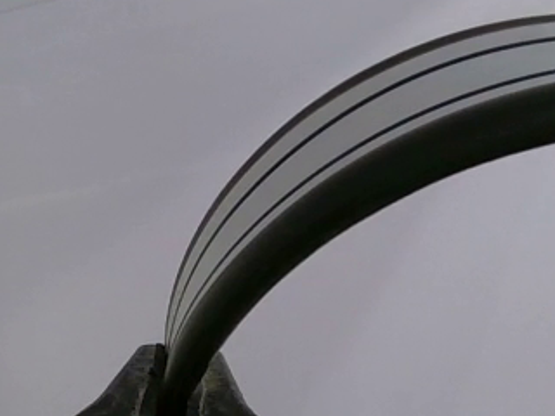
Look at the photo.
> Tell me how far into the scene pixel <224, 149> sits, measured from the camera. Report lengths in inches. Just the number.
33.9
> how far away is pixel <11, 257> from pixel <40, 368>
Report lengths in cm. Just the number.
14.7
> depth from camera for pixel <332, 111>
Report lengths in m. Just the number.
0.119
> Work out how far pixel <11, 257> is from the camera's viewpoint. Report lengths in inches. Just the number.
33.1
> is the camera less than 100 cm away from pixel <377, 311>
Yep
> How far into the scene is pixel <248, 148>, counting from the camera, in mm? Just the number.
861
